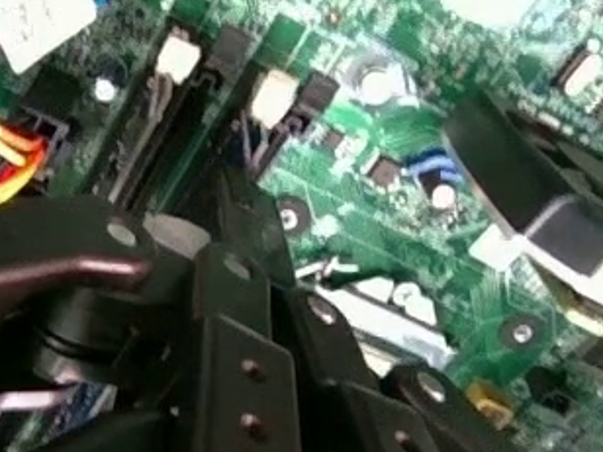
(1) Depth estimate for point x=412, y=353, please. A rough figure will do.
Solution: 215 mm
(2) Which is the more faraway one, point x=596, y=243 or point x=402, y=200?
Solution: Point x=402, y=200
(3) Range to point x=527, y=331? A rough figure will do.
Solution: 221 mm
